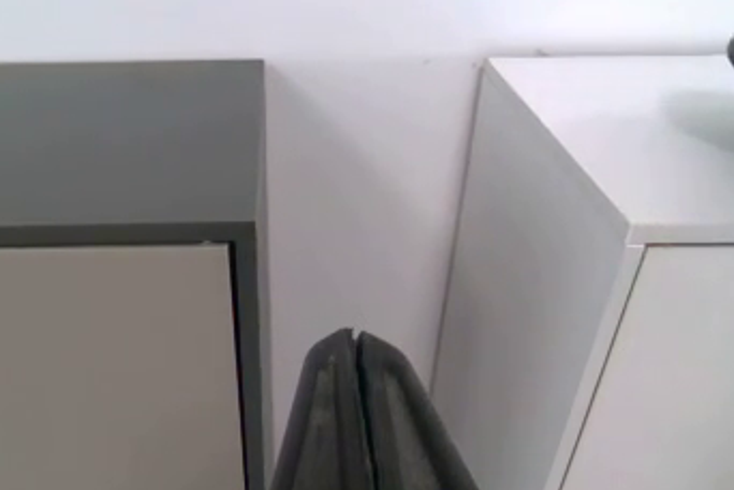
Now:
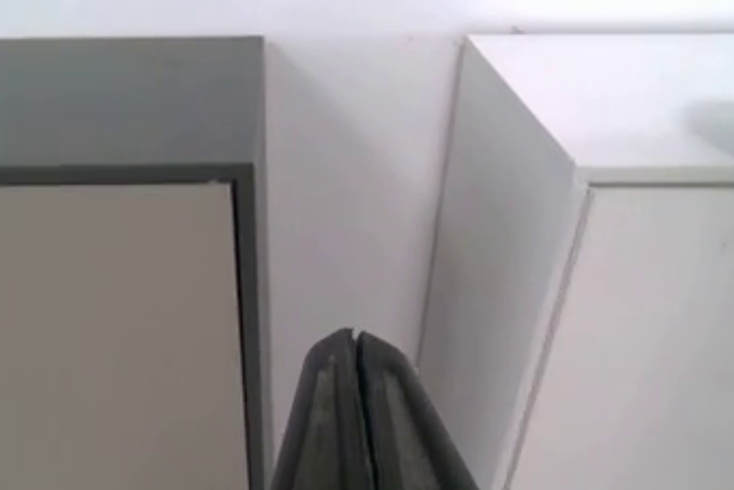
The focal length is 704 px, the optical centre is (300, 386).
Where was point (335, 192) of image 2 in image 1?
[342, 224]
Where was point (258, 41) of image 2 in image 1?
[258, 65]
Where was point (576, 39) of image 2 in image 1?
[607, 61]
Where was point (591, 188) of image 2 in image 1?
[646, 247]
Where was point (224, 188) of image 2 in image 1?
[220, 249]
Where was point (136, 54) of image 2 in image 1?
[123, 81]
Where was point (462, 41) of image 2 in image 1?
[482, 64]
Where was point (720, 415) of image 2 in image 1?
out of view
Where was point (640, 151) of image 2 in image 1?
[699, 201]
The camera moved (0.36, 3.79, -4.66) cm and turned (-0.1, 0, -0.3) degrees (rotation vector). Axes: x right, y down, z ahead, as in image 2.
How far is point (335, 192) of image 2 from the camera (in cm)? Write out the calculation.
In image 1: (342, 224)
Lens distortion: small
Corrected for the turn = (342, 224) rotated by (0.1, 0, 0.3) degrees = (343, 223)
Disparity in y = 223 - 192 = 31 px
Pixels from centre = 223 - 386 = -163 px
Depth = (focal length × move down - pixels from centre × move ahead) / disparity = (704 × 3.79 - (-163) × (-4.66)) / 31 = (2668.16 - 759.58) / 31 = 1908.58 / 31 = 61.6 cm
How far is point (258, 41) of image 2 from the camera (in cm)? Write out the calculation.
In image 1: (258, 65)
Lens distortion: small
Corrected for the turn = (258, 65) rotated by (0.1, 0, 0.3) degrees = (260, 63)
Disparity in y = 63 - 41 = 22 px
Pixels from centre = 63 - 386 = -323 px
Depth = (focal length × move down - pixels from centre × move ahead) / disparity = (704 × 3.79 - (-323) × (-4.66)) / 22 = (2668.16 - 1505.18) / 22 = 1162.98 / 22 = 52.9 cm
